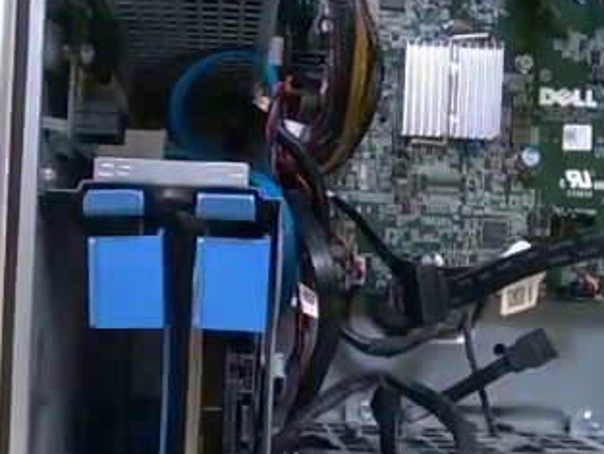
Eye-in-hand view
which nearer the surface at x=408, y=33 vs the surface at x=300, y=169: surface at x=300, y=169
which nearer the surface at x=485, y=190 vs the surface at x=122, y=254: surface at x=122, y=254
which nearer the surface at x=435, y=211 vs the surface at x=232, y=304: surface at x=232, y=304
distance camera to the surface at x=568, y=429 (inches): 15
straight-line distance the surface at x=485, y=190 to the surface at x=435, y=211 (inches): 1
